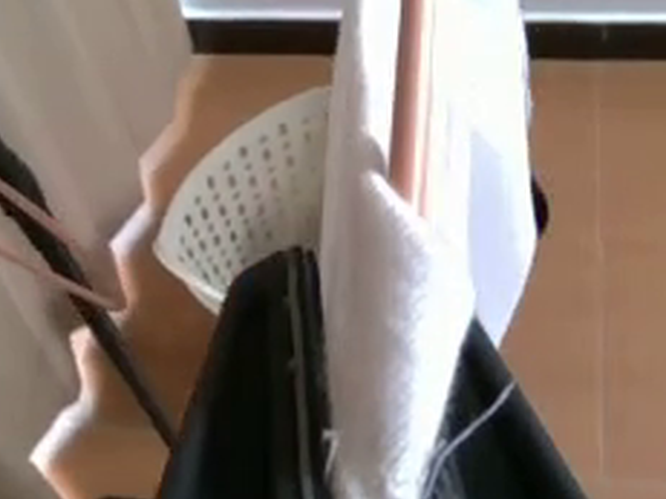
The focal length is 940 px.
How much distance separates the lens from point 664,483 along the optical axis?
4.300 feet

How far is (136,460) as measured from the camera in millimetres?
1427

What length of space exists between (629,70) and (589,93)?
0.290ft

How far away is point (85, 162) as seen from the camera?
1.436 metres

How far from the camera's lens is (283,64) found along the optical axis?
186.9 centimetres

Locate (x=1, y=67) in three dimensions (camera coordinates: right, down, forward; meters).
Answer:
(-0.412, -0.225, 1.162)

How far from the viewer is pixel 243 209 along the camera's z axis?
56.94 inches

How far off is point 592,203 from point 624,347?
27.2 centimetres

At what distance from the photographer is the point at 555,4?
5.604 ft

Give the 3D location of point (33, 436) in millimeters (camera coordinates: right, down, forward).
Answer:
(-454, 282, 1381)

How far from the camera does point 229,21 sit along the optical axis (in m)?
1.845

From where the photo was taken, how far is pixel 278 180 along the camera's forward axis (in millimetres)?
1456

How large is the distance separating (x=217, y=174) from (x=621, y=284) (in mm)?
648

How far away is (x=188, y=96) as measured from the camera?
185.9 cm

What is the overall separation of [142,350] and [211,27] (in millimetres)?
690

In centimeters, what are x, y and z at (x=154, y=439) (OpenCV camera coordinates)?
(-28.0, 29.6, 144.0)
